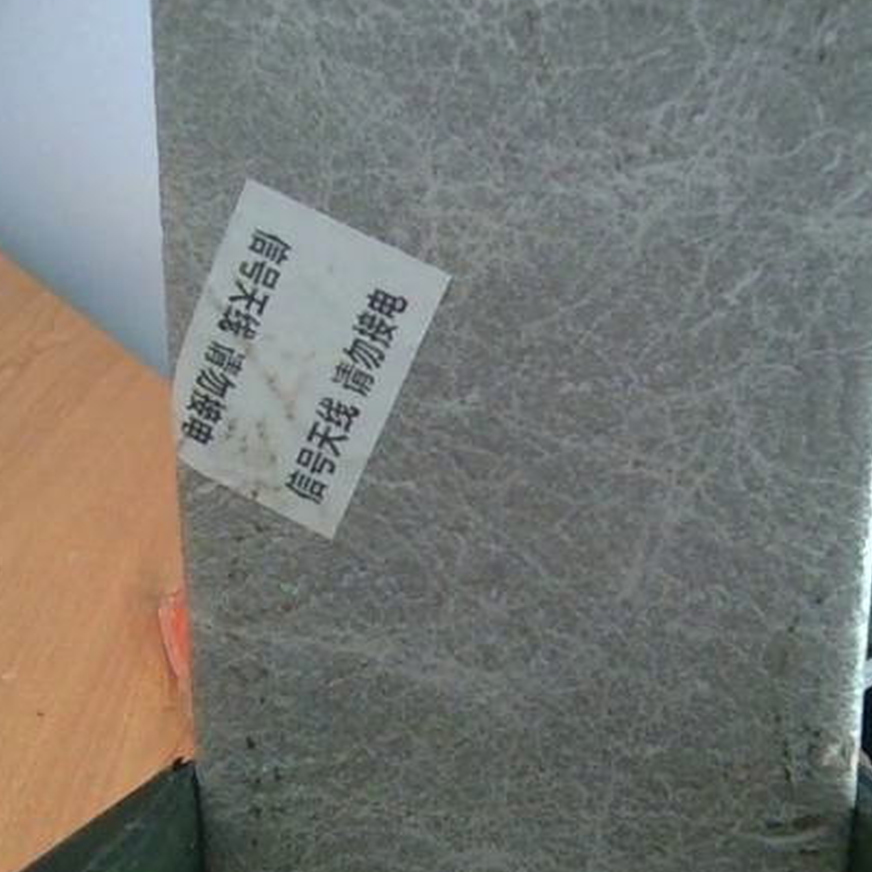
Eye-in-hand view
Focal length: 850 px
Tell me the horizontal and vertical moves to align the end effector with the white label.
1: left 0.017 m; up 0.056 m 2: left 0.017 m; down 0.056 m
1: left 0.017 m; up 0.056 m

